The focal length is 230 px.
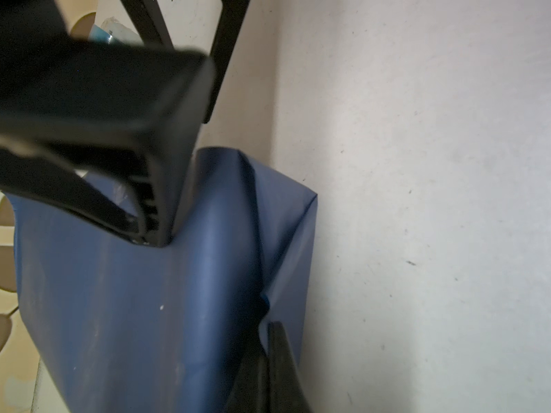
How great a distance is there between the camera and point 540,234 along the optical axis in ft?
0.301

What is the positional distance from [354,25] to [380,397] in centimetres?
19.7

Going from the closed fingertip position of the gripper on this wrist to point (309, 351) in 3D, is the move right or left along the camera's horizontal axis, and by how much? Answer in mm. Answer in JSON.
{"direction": "right", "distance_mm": 23}

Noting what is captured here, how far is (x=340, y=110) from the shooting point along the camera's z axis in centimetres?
14.4

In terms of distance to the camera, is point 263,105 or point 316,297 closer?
point 316,297

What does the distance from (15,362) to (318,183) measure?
0.575m

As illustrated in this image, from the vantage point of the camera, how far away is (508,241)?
9.6 centimetres

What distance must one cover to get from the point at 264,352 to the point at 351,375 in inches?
2.97

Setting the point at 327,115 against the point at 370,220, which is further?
the point at 327,115

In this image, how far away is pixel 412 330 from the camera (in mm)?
110

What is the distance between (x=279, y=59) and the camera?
0.584ft

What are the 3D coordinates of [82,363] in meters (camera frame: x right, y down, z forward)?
(-0.108, 0.082, 0.124)

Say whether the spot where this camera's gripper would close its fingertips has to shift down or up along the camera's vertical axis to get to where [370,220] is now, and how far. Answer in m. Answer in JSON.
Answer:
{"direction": "up", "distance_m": 0.044}

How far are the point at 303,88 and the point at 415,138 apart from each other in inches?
3.19

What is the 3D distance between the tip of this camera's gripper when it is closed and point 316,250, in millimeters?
61

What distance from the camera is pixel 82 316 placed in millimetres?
128

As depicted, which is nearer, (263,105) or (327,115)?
(327,115)

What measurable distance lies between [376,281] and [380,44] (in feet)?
0.413

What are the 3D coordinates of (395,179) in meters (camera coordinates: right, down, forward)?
(0.062, -0.013, 0.122)

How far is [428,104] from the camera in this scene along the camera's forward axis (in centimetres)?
11.8

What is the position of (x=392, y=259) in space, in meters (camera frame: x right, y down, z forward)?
(0.059, 0.025, 0.118)

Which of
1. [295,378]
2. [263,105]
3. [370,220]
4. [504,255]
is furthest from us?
[263,105]

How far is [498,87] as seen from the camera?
0.342 ft

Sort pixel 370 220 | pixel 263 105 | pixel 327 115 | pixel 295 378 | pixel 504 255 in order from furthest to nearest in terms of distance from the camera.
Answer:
pixel 263 105
pixel 327 115
pixel 370 220
pixel 504 255
pixel 295 378

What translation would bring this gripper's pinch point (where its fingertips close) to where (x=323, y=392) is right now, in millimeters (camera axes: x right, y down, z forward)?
(30, 46, 35)

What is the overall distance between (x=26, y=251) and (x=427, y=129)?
11.84 inches

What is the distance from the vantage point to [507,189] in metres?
0.098
